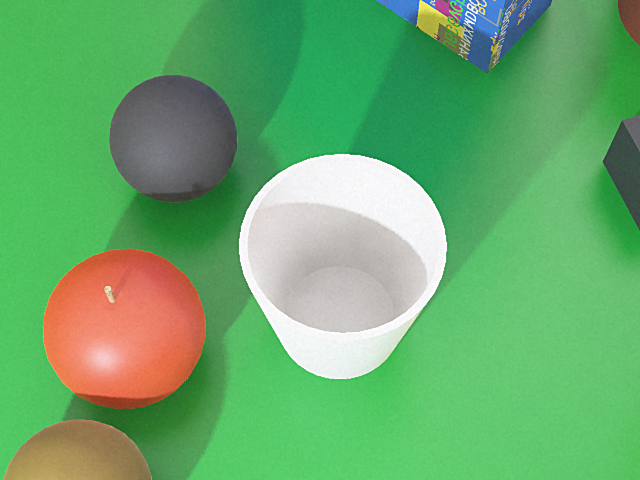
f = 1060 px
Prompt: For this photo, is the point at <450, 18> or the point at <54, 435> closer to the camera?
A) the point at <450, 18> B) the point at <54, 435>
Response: B) the point at <54, 435>

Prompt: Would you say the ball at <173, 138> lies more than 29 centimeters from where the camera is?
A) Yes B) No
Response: A) Yes

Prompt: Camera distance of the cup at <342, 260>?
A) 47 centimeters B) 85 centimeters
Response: A) 47 centimeters

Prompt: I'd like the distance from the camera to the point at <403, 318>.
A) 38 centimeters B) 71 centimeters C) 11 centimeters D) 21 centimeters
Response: A) 38 centimeters

